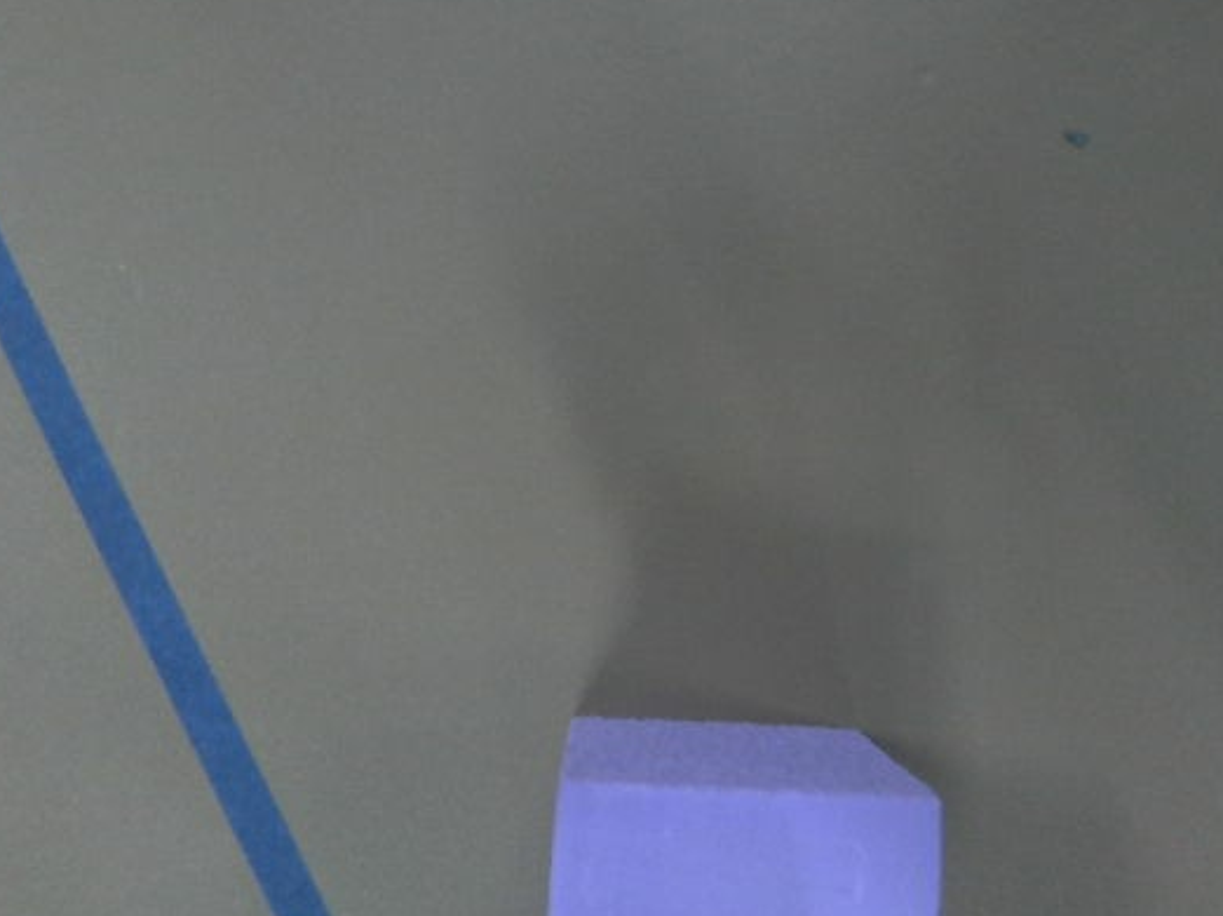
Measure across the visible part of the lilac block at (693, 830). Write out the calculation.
Actual span: about 6.1 cm
Edge pixels: (555, 830), (940, 830)
Apparent span = 940 - 555 = 385 px
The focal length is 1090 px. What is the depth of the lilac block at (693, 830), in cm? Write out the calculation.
Depth = focal length * actual span / apparent span = 1090 * 6.1 / 385 = 17.3 cm
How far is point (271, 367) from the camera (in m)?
0.245
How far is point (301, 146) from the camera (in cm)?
25.2
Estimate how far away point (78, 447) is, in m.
0.241
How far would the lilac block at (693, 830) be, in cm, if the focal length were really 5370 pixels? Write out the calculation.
Depth = focal length * actual span / apparent span = 5370 * 6.1 / 385 = 85.1 cm
